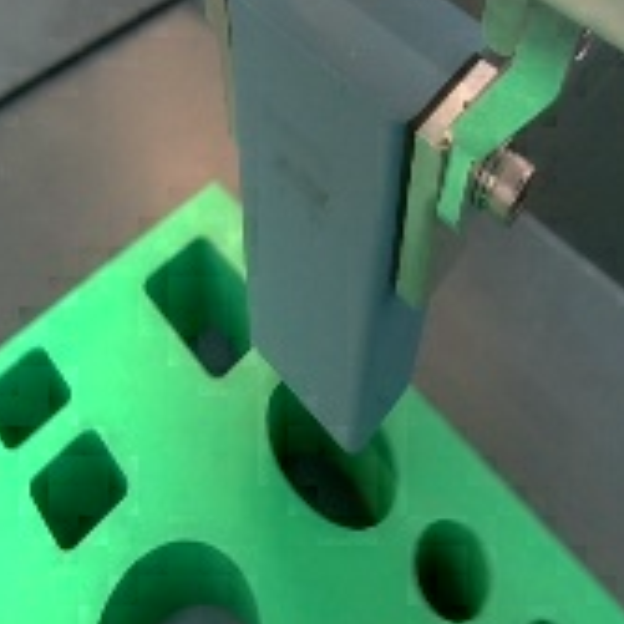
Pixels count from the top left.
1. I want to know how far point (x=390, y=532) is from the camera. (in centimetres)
20
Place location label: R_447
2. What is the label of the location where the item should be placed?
The location label is R_447.
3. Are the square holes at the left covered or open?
Open.
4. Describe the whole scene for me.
A bright green board with round, square and rectangular holes sits on a dull grey-brown surface. A blue-grey piece with a pointed lower end is in front of the board, close to the camera. A green bracket with a metal bolt is attached near its right side.
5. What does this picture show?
It shows a close view of a blue-grey pointed part above a green board that has holes of different shapes.
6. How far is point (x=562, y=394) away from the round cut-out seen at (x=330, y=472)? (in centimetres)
12
